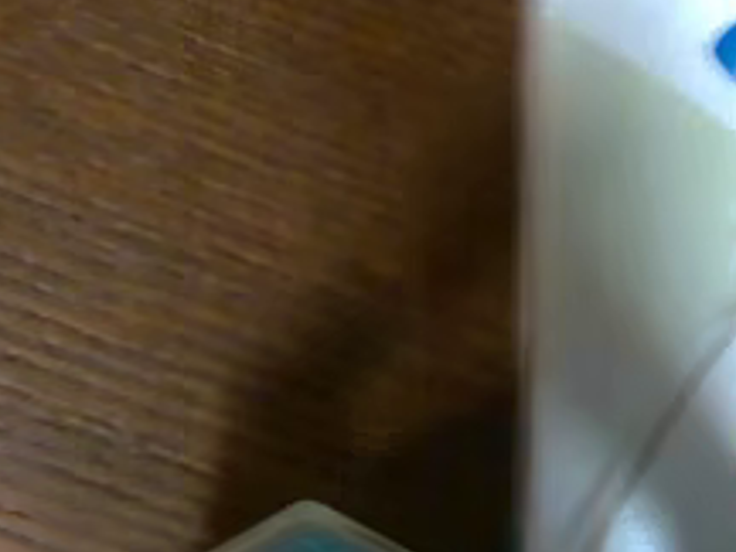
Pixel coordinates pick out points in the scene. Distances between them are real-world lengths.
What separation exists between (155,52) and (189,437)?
4.1 centimetres

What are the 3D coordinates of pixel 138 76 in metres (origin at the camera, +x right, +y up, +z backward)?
(-0.024, 0.021, -0.115)

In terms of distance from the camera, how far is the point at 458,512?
0.119m

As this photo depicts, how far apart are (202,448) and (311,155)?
0.033m

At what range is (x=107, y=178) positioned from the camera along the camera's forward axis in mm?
116

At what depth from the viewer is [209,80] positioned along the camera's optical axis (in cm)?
11.5

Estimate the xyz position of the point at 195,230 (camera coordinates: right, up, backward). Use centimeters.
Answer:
(-1.8, 0.5, -11.7)

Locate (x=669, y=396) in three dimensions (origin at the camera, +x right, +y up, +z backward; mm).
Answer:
(29, -12, -105)

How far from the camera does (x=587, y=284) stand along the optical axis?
0.109 m

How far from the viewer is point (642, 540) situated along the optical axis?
0.104 meters

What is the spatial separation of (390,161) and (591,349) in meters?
0.028

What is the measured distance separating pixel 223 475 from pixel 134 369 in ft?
0.048

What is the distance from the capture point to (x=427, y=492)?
11.9 centimetres

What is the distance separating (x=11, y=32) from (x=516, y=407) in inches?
2.58

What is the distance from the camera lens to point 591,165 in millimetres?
108

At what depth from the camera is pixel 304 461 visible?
0.390 feet

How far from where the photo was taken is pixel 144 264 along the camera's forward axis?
0.384 feet

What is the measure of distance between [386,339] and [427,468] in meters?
0.015
